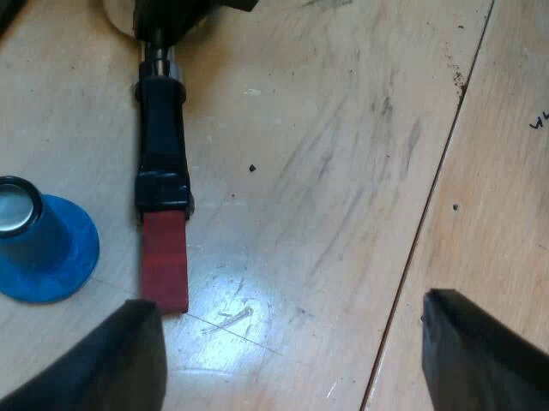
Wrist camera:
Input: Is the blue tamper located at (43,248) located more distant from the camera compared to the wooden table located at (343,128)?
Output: No
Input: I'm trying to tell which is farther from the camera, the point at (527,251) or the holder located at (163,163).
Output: Between the point at (527,251) and the holder located at (163,163), the one lying at greater depth is the point at (527,251).
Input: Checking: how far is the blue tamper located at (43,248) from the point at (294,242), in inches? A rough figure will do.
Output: Measured point to point, the blue tamper located at (43,248) and the point at (294,242) are 5 inches apart.
